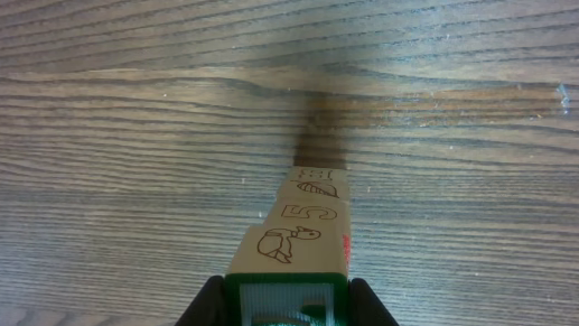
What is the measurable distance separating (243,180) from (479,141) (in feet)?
0.43

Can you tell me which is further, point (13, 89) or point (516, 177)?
point (13, 89)

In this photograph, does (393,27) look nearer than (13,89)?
Yes

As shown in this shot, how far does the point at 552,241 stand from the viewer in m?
0.19

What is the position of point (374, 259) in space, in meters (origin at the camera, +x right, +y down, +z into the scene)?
(0.050, 0.056, 0.211)

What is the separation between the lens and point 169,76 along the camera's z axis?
20.4cm

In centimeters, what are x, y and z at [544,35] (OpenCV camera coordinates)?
(12.3, -6.1, 17.0)

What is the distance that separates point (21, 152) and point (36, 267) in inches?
3.15

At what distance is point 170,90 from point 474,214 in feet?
0.60

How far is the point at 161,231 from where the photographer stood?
228 mm

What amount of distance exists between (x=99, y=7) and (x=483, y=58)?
8.05 inches

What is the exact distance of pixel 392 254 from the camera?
208 millimetres

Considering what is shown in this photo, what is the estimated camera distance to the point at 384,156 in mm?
195

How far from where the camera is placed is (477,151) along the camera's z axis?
187 millimetres

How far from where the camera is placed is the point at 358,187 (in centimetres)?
20.2

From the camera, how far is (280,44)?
0.19 meters

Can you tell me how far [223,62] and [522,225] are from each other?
0.607ft

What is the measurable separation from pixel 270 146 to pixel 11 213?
0.596 feet

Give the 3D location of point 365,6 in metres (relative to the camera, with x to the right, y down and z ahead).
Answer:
(0.038, -0.078, 0.179)

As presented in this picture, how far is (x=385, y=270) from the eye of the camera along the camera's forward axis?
21.1cm

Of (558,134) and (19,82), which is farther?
(19,82)
